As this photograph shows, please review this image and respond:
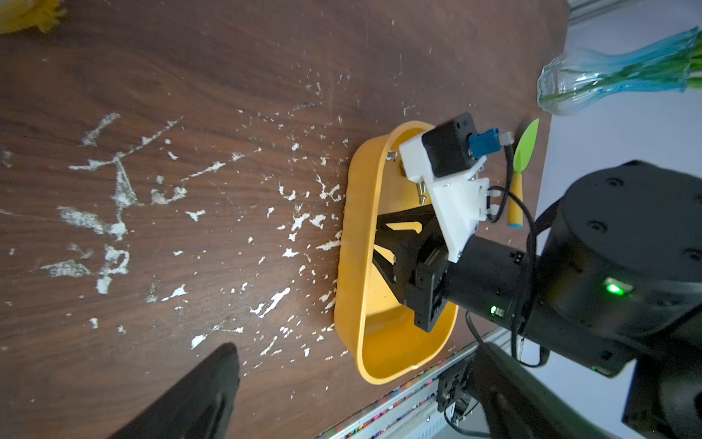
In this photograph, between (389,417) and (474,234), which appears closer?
(474,234)

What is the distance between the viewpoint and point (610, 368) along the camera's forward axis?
0.443 feet

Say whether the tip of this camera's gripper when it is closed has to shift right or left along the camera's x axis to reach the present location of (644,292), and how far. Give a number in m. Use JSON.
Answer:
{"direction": "right", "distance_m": 0.118}

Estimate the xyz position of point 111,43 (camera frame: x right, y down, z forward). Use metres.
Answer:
(-0.147, -0.099, 0.149)

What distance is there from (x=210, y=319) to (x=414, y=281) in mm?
171

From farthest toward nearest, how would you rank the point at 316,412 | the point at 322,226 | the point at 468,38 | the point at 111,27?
the point at 468,38 → the point at 316,412 → the point at 322,226 → the point at 111,27

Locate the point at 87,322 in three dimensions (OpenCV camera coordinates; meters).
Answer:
(-0.175, 0.065, 0.161)

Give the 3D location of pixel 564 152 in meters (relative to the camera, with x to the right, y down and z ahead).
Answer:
(0.512, -0.147, 0.596)

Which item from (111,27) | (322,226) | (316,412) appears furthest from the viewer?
(316,412)

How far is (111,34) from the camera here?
0.15 metres

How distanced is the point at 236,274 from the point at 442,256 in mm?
171

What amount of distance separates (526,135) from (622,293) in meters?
0.49

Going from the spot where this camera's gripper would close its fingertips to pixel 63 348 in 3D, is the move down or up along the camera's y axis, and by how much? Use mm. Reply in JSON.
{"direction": "down", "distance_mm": 28}

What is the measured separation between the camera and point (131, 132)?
16.0 cm

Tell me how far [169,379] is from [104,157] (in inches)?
6.34

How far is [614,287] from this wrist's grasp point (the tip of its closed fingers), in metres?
0.11

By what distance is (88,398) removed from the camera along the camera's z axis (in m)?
0.17

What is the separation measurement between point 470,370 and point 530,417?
0.52 m

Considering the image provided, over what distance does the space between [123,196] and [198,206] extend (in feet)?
0.14

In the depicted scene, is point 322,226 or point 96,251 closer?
point 96,251

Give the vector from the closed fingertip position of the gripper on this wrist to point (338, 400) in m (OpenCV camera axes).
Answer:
(-0.019, 0.165, 0.213)

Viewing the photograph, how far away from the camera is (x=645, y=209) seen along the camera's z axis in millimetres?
105

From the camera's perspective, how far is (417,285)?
0.604 feet

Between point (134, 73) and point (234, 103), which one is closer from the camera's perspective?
point (134, 73)

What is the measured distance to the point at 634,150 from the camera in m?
0.51

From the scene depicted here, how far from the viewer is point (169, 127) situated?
0.17m

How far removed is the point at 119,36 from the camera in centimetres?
15.1
